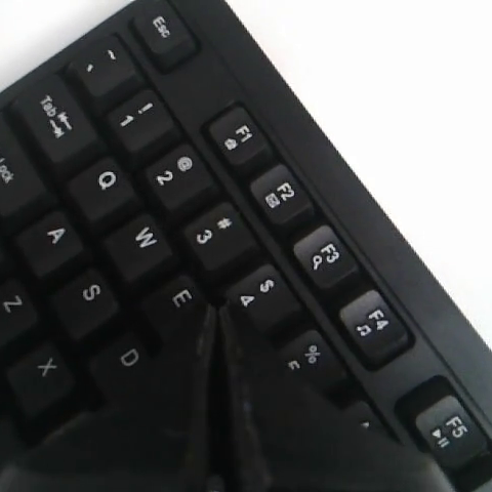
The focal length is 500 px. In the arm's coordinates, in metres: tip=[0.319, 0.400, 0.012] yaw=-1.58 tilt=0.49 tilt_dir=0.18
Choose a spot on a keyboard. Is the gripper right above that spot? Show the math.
Keyboard: at (151, 179)
Where the gripper would land: (218, 365)
Offset right in the image ≈ -0.018 m
Offset up in the image ≈ 0.047 m
Image right, in the arm's axes = (cos(yaw), sin(yaw)) = (cos(-1.58), sin(-1.58)) = (-0.009, -1.000)
Image up, in the arm's axes = (-sin(yaw), cos(yaw)) = (1.000, -0.009)
Move = offset right × image right + offset up × image up = -0.018 × (-0.009, -1.000) + 0.047 × (1.000, -0.009) = (0.047, 0.018) m
New position = tip + move = (0.319, 0.400) + (0.047, 0.018) = (0.366, 0.418) m
Length of the move = √(0.047² + 0.018²) = 0.050 m
Lined up (within 0.02 m)? 0.050 ≥ 0.02, so no
